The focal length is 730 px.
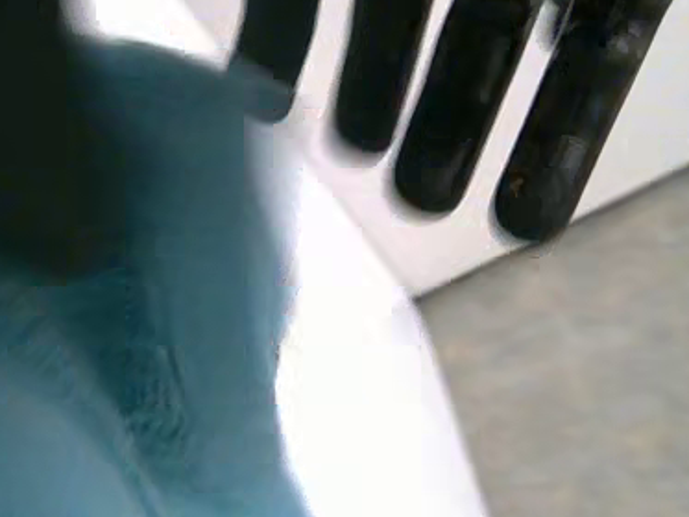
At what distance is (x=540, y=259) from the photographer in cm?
80.4

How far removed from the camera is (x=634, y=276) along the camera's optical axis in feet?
2.414

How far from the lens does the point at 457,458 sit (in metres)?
0.654

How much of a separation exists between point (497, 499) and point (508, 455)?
0.043 m

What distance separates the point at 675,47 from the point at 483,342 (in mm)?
334

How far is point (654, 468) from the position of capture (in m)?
0.616

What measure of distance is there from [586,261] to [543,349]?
0.112 meters

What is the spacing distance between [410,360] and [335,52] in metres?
0.283

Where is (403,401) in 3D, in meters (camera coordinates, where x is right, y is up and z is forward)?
(0.045, -0.111, 0.571)

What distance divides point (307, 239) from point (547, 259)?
1.155 feet

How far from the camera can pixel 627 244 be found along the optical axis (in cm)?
76.1

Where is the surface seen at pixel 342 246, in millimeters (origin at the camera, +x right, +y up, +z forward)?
(-3, 11, 643)

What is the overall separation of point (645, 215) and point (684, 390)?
20.6 centimetres

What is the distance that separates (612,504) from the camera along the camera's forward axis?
0.614 metres

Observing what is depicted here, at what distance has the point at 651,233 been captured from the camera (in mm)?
755

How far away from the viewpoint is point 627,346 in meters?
0.693

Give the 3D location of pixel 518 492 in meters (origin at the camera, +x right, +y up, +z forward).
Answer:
(0.153, -0.207, 0.658)

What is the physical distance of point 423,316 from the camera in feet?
2.737
